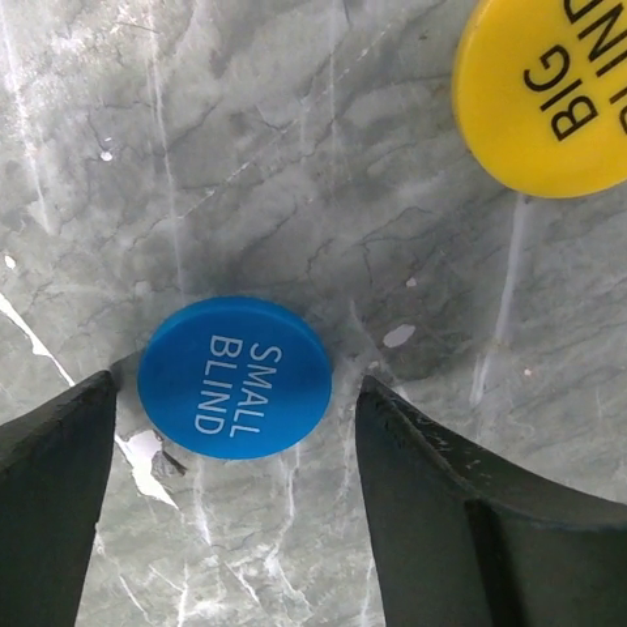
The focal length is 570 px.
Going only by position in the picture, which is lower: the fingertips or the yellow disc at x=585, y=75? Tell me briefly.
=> The fingertips are lower in the picture.
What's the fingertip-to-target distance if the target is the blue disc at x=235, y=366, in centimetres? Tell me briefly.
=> 1.0 cm, roughly.
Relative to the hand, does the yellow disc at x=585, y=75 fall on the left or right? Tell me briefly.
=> The answer is right.
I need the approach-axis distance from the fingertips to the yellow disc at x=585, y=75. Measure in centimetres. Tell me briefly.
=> The yellow disc at x=585, y=75 is 2.3 cm ahead.
